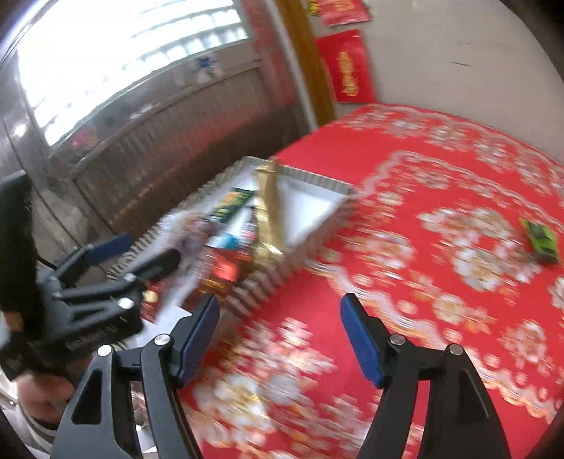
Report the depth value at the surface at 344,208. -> about 22.6 cm
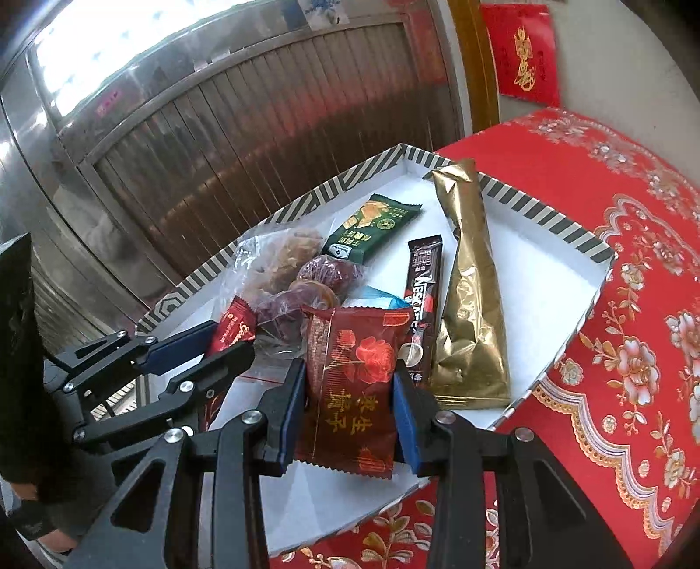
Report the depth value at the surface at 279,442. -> about 7.0 cm
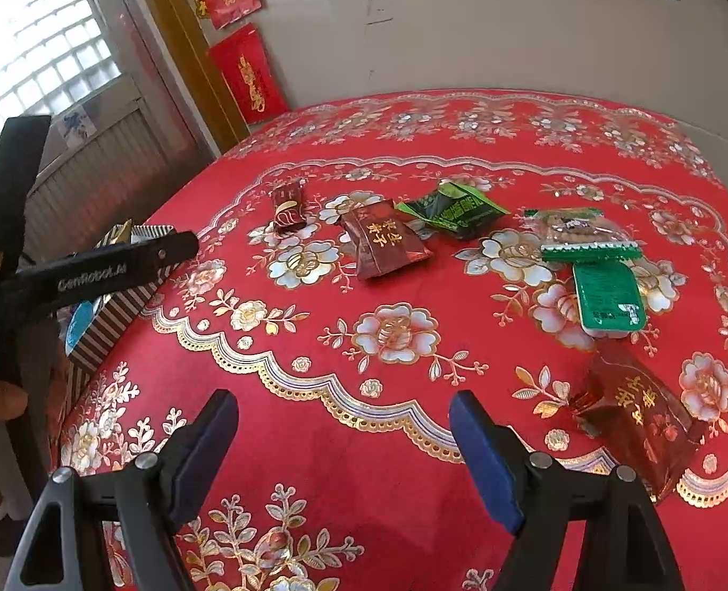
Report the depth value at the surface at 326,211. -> about 30.1 cm
